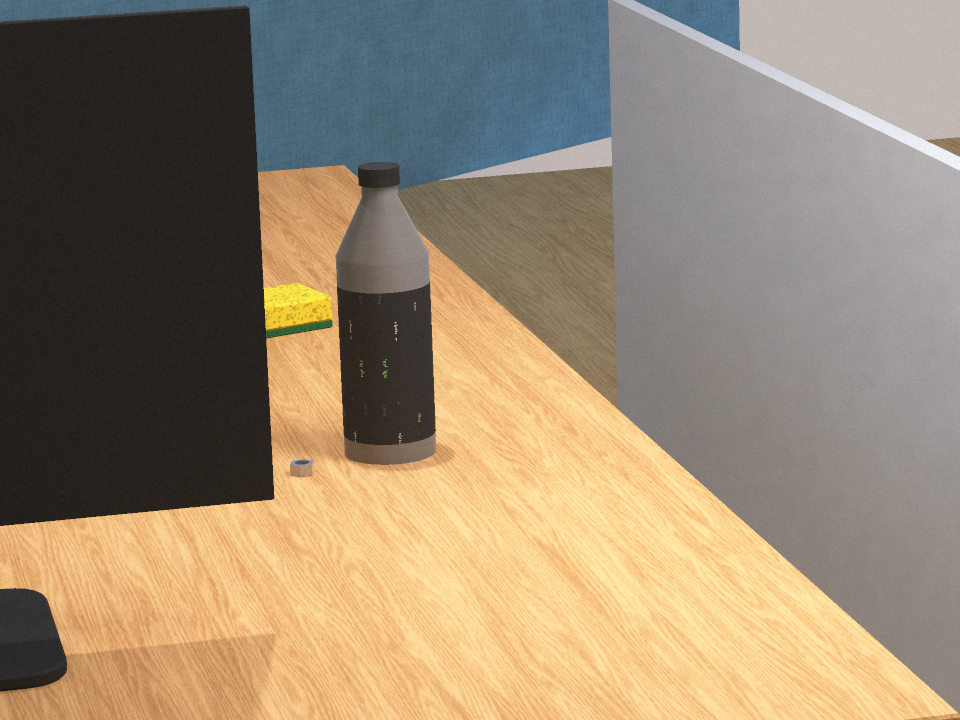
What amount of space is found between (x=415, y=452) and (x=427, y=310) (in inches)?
4.10

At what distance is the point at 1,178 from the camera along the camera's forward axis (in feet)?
6.684

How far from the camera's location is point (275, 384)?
8.861 feet

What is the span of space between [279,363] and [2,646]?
2.355 ft

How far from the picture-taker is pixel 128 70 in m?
2.039

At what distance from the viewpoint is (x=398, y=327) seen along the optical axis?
8.025 feet

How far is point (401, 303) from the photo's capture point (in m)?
2.443

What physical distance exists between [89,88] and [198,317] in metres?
0.157

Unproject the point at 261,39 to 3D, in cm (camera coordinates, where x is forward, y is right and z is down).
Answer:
(687.1, -44.2, -64.8)

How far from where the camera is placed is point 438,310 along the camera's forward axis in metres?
2.922

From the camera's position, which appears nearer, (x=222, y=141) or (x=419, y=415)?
(x=222, y=141)

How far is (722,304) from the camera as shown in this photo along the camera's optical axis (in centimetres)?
330.1

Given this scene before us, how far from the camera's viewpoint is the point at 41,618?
6.985 ft

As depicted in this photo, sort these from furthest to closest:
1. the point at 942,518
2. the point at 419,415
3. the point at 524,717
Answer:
the point at 942,518 > the point at 419,415 > the point at 524,717

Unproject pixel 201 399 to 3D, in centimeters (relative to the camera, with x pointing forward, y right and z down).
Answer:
(209.8, -17.2, 2.4)

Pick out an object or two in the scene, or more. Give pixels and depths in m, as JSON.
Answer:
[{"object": "bottle", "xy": [385, 328], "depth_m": 2.444}]

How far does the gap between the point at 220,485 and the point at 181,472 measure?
0.026 meters

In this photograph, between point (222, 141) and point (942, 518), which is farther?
point (942, 518)
